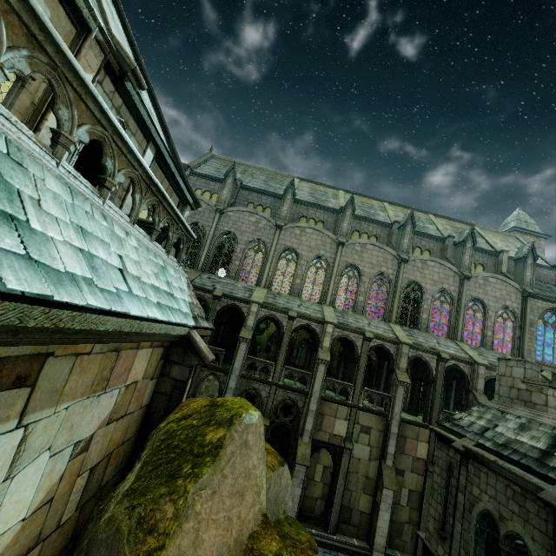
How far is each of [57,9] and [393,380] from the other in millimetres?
24092

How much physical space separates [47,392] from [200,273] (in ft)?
71.6

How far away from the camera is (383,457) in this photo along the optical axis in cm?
1952

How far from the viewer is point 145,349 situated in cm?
519

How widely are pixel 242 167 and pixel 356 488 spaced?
34.8 metres

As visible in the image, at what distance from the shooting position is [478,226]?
36594mm

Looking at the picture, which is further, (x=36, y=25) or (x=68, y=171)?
(x=68, y=171)

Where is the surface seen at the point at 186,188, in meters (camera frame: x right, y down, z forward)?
(-4.04, -3.92, 12.24)

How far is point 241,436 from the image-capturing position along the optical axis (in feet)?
14.9

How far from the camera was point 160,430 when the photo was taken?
4.99 meters

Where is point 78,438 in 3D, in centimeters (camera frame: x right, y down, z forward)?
(-273, 219, 380)

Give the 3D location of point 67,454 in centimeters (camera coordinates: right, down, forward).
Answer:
(-276, 232, 364)

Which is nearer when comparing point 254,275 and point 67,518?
point 67,518

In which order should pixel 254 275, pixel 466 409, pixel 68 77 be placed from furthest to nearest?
pixel 254 275 > pixel 466 409 > pixel 68 77

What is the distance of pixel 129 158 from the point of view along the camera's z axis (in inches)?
185

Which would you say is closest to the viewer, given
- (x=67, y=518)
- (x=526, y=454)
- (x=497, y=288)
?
(x=67, y=518)

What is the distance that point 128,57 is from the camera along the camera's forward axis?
661 cm

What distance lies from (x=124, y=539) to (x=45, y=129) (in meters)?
6.92

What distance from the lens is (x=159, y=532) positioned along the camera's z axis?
10.9 ft

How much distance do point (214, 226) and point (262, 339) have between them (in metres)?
17.1

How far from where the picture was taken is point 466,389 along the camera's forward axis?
70.2 feet

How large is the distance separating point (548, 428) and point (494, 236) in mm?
33662

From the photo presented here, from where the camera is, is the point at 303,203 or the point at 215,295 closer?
the point at 215,295
